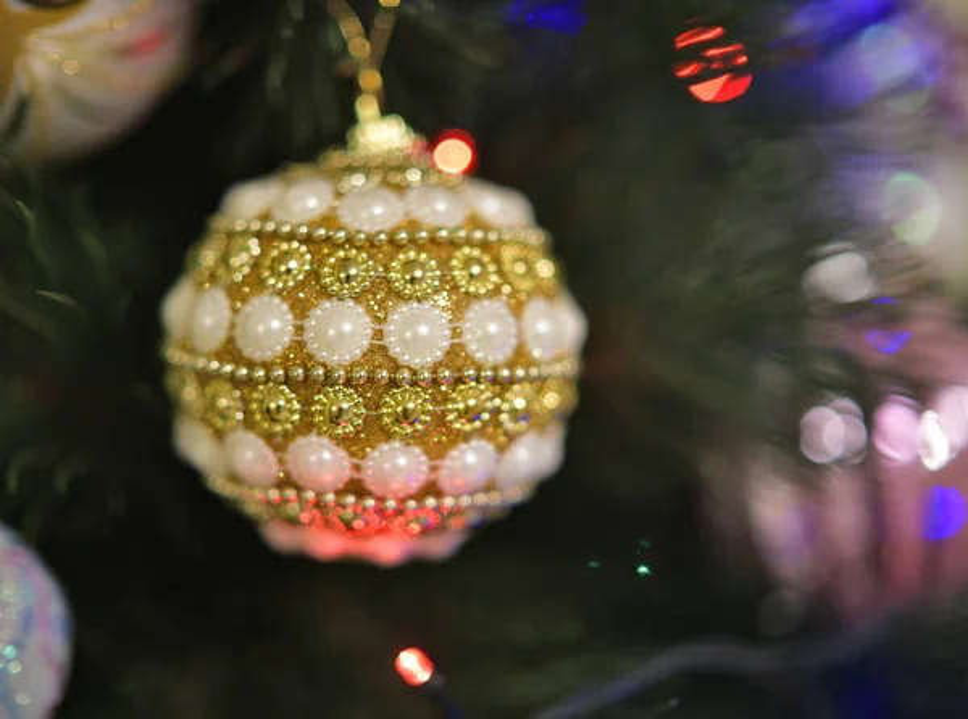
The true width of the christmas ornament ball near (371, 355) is 76 mm.
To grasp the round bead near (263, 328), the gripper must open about 12 mm.
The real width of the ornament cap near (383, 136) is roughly 14 mm.
